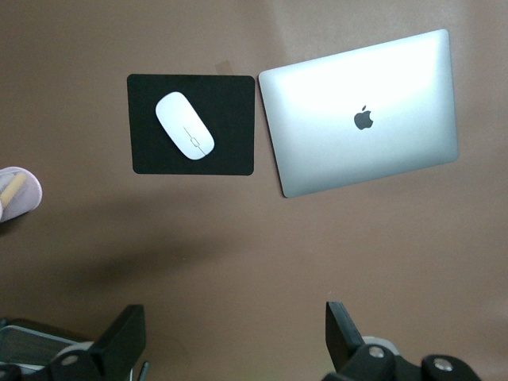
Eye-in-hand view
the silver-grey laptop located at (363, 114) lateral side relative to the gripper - right
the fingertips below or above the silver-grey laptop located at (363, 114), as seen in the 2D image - below
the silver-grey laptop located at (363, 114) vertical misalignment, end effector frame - up 161 mm
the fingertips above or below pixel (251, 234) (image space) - below
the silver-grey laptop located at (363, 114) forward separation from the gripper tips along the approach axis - 350 mm
